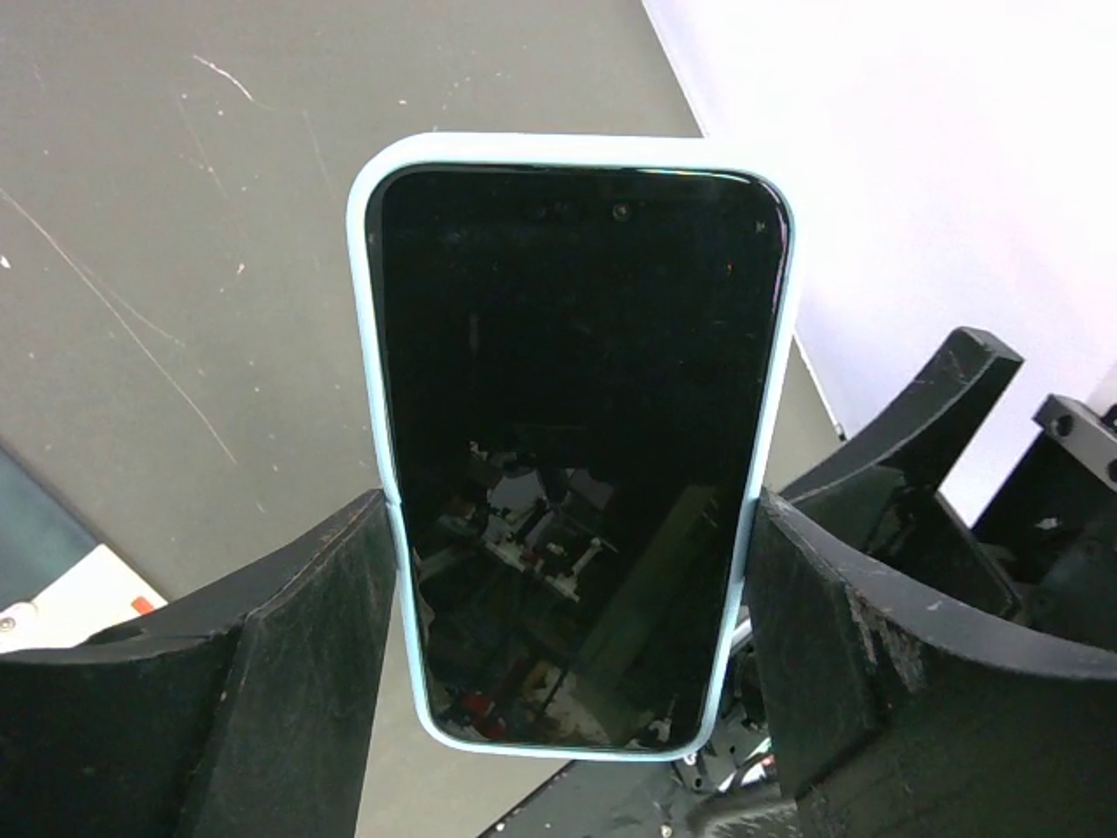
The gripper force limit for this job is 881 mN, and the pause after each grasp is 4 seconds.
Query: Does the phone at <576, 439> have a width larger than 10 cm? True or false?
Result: False.
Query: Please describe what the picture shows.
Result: Two black gripper fingers hold a smartphone with a light blue edge above a scratched grey surface, with a white area and black mechanical parts to the right.
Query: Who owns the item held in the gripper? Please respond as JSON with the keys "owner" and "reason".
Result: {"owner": null, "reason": "The photo does not show who owns the item."}
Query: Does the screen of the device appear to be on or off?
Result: It appears to be off.
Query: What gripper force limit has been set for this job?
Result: The gripper force limit is 881 mN.
